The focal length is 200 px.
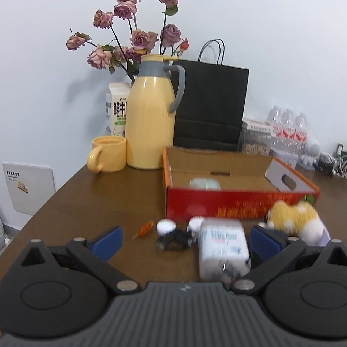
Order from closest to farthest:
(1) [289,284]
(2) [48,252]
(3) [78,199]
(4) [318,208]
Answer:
1. (1) [289,284]
2. (2) [48,252]
3. (3) [78,199]
4. (4) [318,208]

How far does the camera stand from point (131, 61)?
60.4 centimetres

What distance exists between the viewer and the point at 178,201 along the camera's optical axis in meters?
0.32

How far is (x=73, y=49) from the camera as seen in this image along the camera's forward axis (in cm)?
51.7

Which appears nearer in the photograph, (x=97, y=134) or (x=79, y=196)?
(x=79, y=196)

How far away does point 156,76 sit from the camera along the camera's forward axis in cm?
48.1

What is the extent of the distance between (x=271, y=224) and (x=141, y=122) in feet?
1.28

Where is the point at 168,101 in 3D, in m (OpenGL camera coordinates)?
(-0.014, 0.190, -0.501)

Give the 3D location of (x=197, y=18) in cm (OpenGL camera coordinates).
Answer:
(7.7, 59.2, -59.2)

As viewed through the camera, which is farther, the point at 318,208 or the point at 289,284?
the point at 318,208

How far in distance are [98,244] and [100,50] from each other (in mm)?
553

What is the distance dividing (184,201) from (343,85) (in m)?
0.95

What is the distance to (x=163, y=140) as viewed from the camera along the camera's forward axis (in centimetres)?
53.6

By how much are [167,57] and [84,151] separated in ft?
1.85

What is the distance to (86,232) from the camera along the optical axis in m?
0.30

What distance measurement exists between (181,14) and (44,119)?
29.59 inches

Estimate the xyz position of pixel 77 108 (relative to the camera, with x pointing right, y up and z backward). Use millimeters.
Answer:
(-414, 281, -756)

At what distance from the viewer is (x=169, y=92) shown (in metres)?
0.50

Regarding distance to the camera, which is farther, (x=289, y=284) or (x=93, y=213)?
(x=93, y=213)

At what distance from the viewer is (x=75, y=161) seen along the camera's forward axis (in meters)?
0.85

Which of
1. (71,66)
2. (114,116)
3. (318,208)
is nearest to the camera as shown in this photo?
(318,208)

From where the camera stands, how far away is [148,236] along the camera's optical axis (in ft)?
1.01

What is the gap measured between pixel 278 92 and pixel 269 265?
80.8cm
